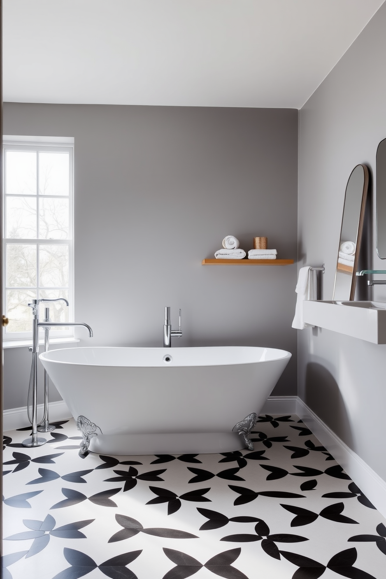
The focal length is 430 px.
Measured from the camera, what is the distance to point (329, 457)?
2.91 metres

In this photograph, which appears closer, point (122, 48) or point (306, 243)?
point (122, 48)

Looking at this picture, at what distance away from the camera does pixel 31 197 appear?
150 inches

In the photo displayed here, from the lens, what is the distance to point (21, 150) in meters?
3.81

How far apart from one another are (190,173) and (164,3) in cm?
156

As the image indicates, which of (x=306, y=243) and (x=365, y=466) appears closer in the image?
(x=365, y=466)

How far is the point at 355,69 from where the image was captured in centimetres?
263

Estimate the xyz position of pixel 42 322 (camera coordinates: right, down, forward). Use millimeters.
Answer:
(-1181, 262, 3350)

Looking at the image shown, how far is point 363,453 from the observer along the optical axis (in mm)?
2461

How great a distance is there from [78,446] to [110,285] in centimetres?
135

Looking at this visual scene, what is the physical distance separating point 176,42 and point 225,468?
2.74 meters

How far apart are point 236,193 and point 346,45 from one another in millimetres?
1422

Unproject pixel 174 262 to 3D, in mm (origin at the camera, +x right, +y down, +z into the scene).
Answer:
(-168, -244, 3787)

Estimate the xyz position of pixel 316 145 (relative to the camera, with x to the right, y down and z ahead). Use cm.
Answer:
(98, -113, 335)

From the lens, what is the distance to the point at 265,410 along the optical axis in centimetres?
386

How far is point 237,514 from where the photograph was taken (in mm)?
2188

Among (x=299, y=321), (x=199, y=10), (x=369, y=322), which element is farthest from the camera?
(x=299, y=321)

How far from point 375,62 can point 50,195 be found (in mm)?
2767

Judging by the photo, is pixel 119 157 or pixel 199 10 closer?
pixel 199 10

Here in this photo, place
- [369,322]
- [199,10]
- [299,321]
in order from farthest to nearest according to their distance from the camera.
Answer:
1. [299,321]
2. [199,10]
3. [369,322]

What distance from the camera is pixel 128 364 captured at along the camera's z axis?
358 cm

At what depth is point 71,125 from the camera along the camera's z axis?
371cm

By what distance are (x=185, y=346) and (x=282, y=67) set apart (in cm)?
232
